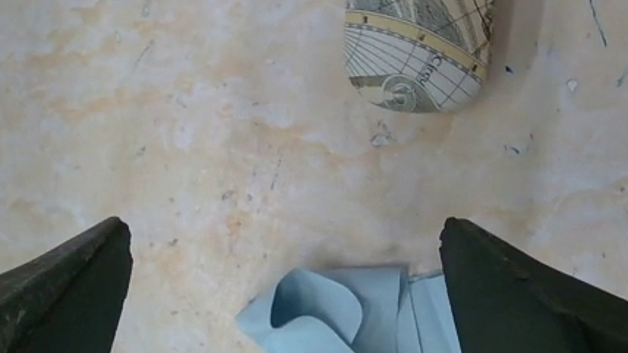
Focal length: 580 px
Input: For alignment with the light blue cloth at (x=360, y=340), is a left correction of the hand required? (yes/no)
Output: No
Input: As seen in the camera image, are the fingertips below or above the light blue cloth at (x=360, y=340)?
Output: Above
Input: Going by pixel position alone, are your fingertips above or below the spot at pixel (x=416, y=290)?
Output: Above
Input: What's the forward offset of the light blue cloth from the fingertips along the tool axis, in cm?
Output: 1.9
